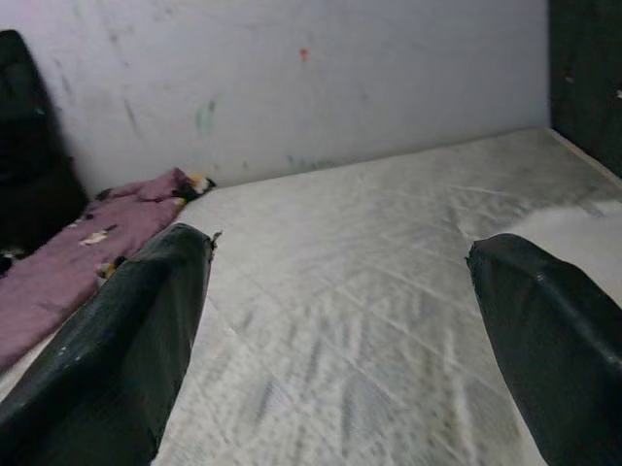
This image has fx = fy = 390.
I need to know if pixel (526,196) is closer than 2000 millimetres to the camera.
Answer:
yes
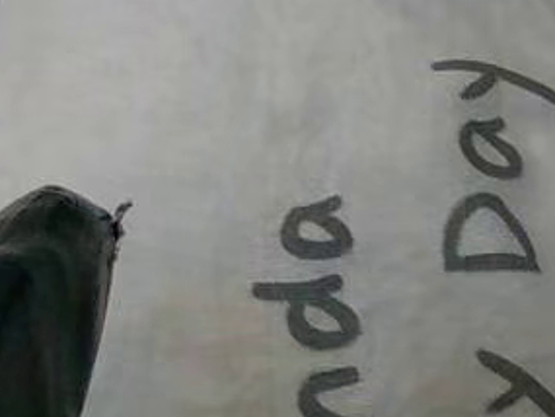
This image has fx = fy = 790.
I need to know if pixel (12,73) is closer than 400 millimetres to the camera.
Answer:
yes
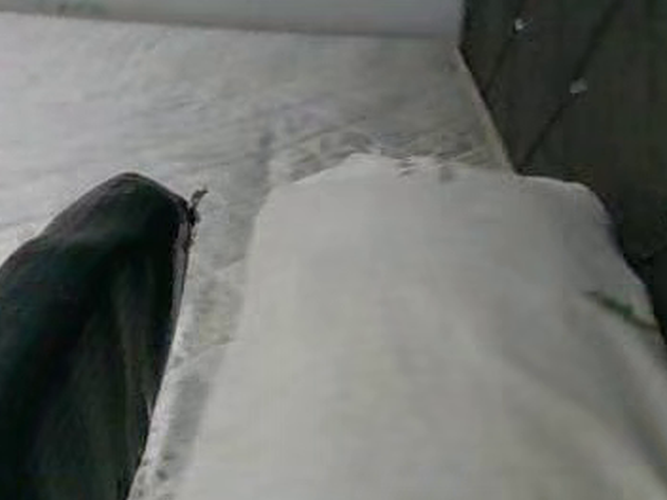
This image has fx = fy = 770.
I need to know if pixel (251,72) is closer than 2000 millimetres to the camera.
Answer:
yes
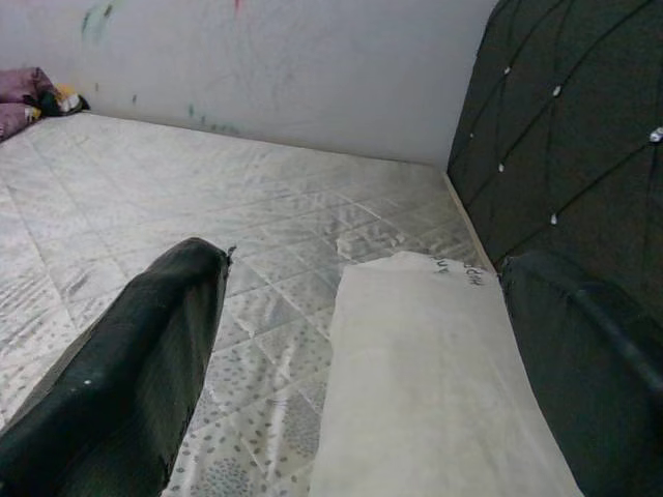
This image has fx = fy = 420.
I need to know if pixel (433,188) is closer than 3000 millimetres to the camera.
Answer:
yes
